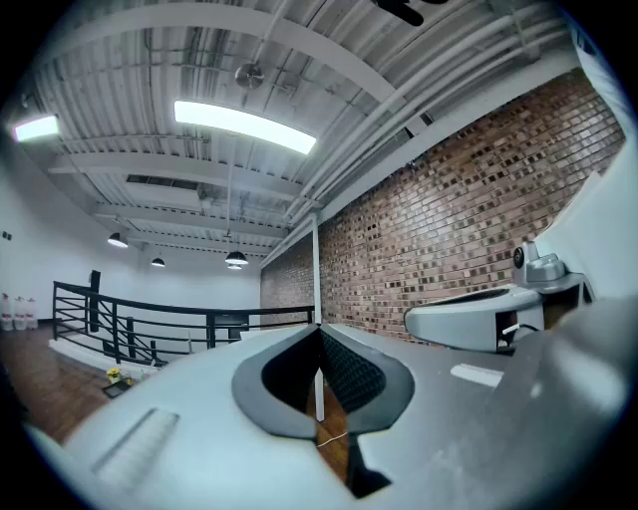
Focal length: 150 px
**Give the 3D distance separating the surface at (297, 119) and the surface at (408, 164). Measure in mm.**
around 1295 millimeters

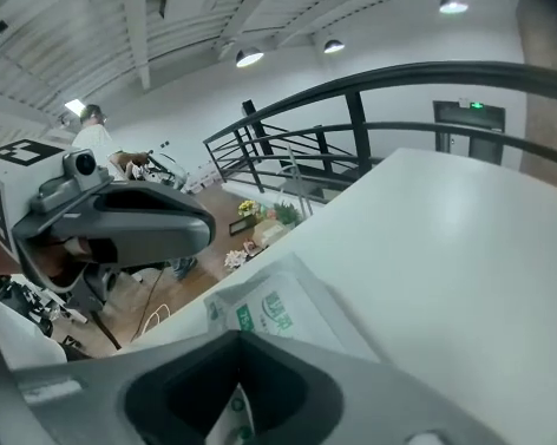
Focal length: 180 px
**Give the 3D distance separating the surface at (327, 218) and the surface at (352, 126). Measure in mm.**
around 790 millimeters

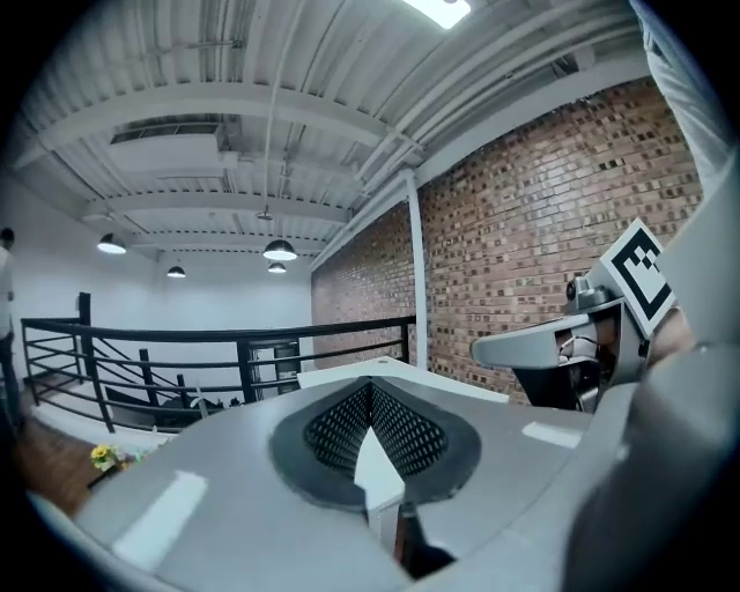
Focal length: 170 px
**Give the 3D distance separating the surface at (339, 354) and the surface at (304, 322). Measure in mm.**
around 5254 millimeters

